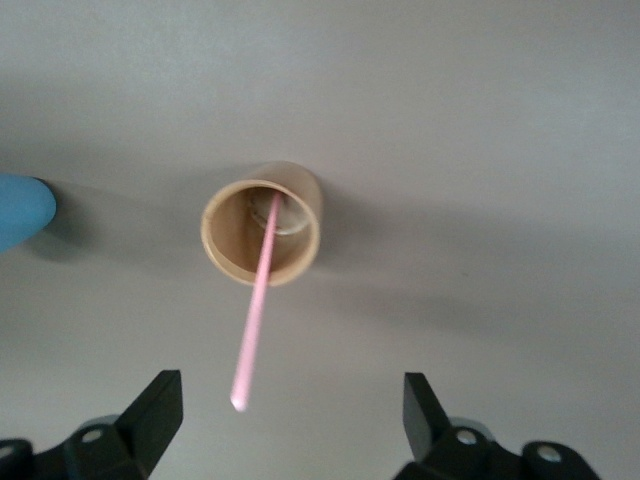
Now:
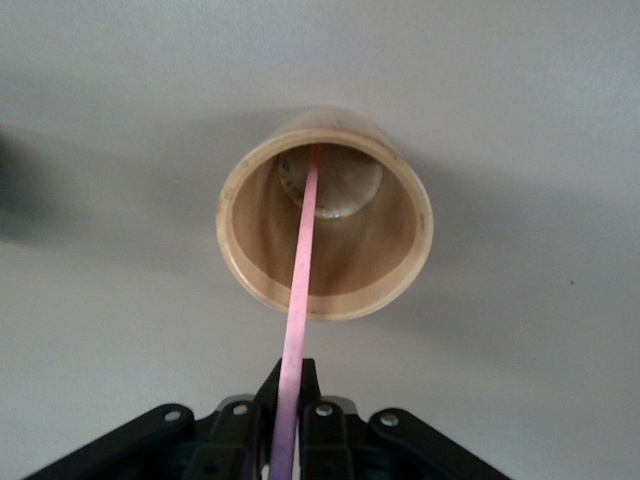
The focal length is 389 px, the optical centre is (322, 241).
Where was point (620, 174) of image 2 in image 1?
[481, 196]
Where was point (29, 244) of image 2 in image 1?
[78, 263]
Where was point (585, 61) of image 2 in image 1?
[442, 125]
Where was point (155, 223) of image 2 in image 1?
[166, 244]
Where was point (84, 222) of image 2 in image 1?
[117, 246]
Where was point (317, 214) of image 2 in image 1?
[276, 232]
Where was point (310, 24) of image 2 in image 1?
[263, 111]
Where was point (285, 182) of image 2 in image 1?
[253, 212]
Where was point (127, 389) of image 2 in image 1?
[145, 374]
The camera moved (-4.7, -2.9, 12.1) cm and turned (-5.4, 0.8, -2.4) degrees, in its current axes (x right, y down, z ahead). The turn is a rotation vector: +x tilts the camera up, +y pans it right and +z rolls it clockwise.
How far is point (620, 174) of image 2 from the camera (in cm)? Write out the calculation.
Same point in image 1: (481, 196)
Lens distortion: small
Without the rotation = (481, 196) rotated by (5.4, -0.8, 2.4) degrees = (480, 165)
Disparity in x = 480 − 620 = -140 px
Pixels from centre = 480 − 322 = 158 px
Depth = (focal length × move right − pixels from centre × move ahead) / disparity = (389 × (-4.7) − 158 × 12.1) / (-140) = (-1828.3 − 1911.8) / (-140) = -3740.1 / (-140) = 26.7 cm
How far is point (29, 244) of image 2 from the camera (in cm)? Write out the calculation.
Same point in image 1: (78, 263)
Lens distortion: small
Without the rotation = (78, 263) rotated by (5.4, -0.8, 2.4) degrees = (70, 216)
Disparity in x = 70 − 29 = 41 px
Pixels from centre = 70 − 322 = -252 px
Depth = (focal length × move right − pixels from centre × move ahead) / disparity = (389 × (-4.7) − (-252) × 12.1) / 41 = (-1828.3 − (-3049.2)) / 41 = 1220.9 / 41 = 29.8 cm
